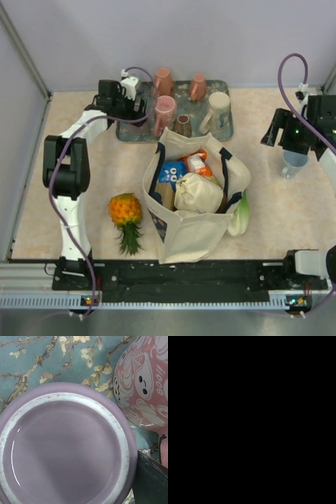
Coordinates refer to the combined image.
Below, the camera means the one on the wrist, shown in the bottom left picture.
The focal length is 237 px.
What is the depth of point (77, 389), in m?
0.116
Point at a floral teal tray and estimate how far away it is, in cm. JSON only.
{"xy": [5, 356], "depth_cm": 21.1}
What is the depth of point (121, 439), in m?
0.119
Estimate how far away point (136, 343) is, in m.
0.162
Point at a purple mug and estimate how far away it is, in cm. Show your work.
Location: (62, 453)
Edge pixels: (1, 414), (121, 501)
Size in pixels = √((121 - 1)² + (501 - 414)²) = 148 px
Actual size ≈ 7.5 cm
Distance = focal length × actual size / size in pixels = 237 × 7.5 / 148 = 12.0 cm
